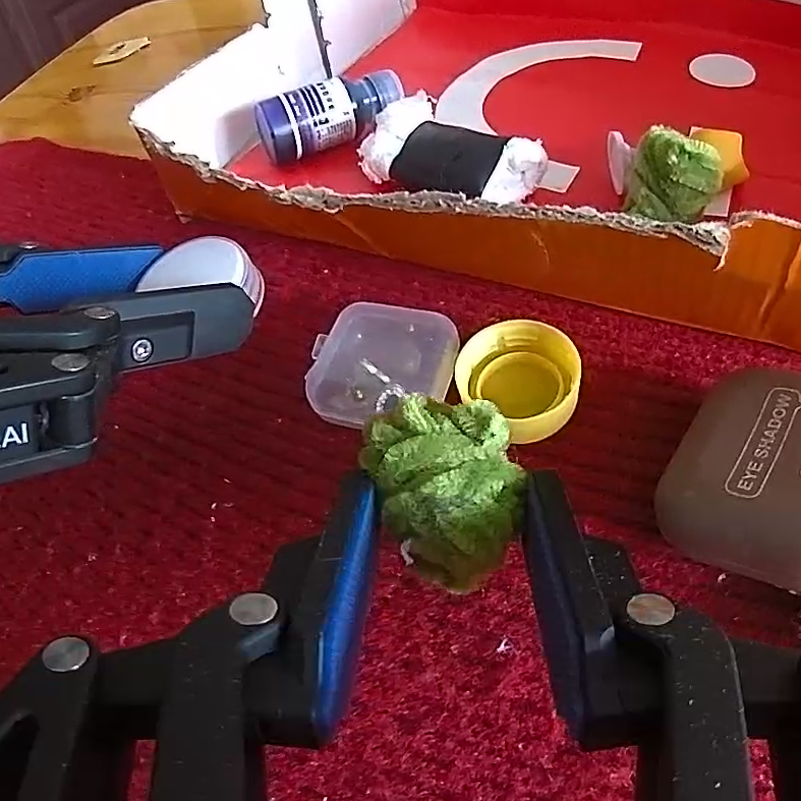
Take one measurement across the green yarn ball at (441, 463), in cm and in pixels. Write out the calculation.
Actual size ≈ 3.6 cm
Endpoints: (413, 395), (488, 574)
Size in the image = √((488 - 413)² + (574 - 395)²) = 194 px
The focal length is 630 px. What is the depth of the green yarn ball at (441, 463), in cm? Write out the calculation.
Distance from the camera = focal length × actual size / size in the image = 630 × 3.6 / 194 = 11.7 cm
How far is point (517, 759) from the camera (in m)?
0.102
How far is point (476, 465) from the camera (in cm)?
11.1
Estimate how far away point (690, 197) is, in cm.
16.6
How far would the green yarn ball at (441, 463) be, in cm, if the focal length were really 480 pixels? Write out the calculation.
Distance from the camera = focal length × actual size / size in the image = 480 × 3.6 / 194 = 8.9 cm
